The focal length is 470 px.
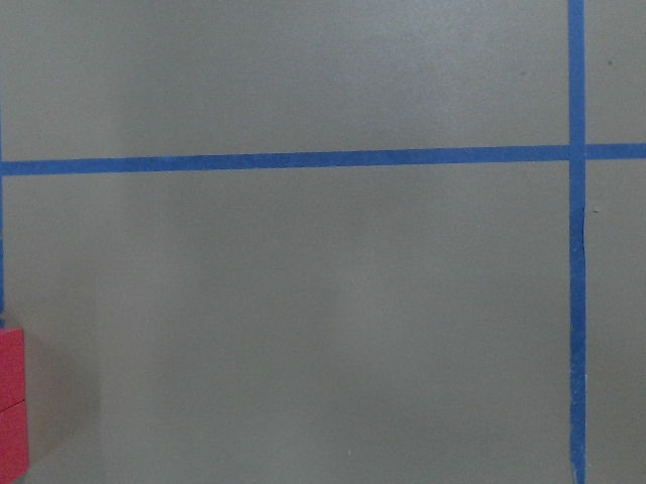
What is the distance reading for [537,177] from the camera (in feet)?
0.99

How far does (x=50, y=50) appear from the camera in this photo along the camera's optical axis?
1.055 ft

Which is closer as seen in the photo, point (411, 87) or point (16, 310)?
point (411, 87)

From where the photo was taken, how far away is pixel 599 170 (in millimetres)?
298

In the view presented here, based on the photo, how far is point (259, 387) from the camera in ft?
1.03

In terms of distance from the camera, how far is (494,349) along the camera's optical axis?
0.30 m

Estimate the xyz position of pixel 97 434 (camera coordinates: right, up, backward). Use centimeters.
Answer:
(-15.7, -13.5, -32.3)

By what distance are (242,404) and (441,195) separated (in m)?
0.19

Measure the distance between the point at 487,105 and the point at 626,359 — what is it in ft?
0.61

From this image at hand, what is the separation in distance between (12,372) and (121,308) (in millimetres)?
84

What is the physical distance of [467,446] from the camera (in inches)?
12.06

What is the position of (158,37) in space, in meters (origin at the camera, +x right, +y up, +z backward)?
(-0.112, 0.138, -0.316)

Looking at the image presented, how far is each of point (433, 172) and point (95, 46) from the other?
9.69 inches

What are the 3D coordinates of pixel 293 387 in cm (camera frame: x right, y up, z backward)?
(-2.0, -9.9, -31.4)

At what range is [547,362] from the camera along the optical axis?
0.30 m

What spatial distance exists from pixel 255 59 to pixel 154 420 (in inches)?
10.07

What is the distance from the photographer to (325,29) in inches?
12.15

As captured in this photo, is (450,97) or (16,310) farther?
(16,310)

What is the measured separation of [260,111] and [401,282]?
14.8 cm

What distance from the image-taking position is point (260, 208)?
31.3 cm
